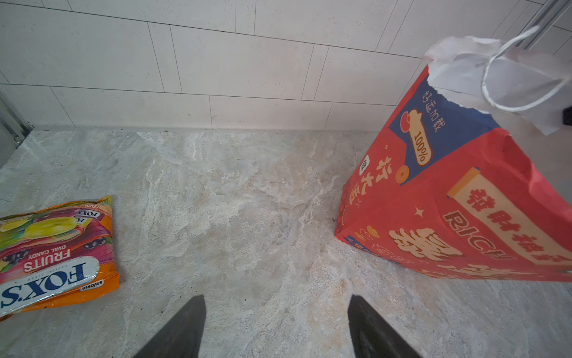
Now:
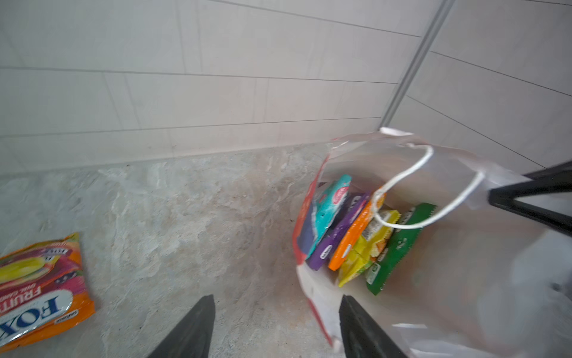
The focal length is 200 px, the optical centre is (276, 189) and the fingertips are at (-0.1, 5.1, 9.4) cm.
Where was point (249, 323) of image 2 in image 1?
[276, 333]
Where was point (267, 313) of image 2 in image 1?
[297, 326]
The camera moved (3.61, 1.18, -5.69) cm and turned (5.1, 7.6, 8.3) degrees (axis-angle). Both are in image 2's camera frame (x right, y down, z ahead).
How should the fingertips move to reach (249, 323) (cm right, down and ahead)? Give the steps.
Match in image 1: (276, 333)
Lens distortion: small
With the camera's turn undone = (276, 333) rotated by (-5.1, -7.6, -8.3) degrees = (272, 363)
Parallax in y = 363 - 323 = 40 px
Pixels from centre = 363 - 189 = 174 px
Depth = (focal length * move down - pixels from centre * move ahead) / parallax = (200 * 1.18 - 174 * (-5.69)) / 40 = (236 - (-990.06)) / 40 = 1226.06 / 40 = 30.7 cm
Right of the camera: about -4.2 cm
Down from the camera: about 19.1 cm
Offset = (right, down, depth) - fingertips = (-4.2, 19.1, 30.7) - (-0.1, 5.1, 9.4) = (-4.1, 14.0, 21.3) cm
Between the fingers? no
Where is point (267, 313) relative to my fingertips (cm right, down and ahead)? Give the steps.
Match in image 1: (297, 326)
Lens distortion: small
With the camera's turn undone = (297, 326) rotated by (-5.1, -7.6, -8.3) degrees = (293, 349)
Parallax in y = 349 - 313 = 36 px
Pixels from centre = 349 - 189 = 160 px
Depth = (focal length * move down - pixels from centre * move ahead) / parallax = (200 * 1.18 - 160 * (-5.69)) / 36 = (236 - (-910.4)) / 36 = 1146.4 / 36 = 31.8 cm
Right of the camera: about -1.5 cm
Down from the camera: about 18.4 cm
Offset = (right, down, depth) - fingertips = (-1.5, 18.4, 31.8) - (-0.1, 5.1, 9.4) = (-1.4, 13.3, 22.4) cm
Between the fingers? no
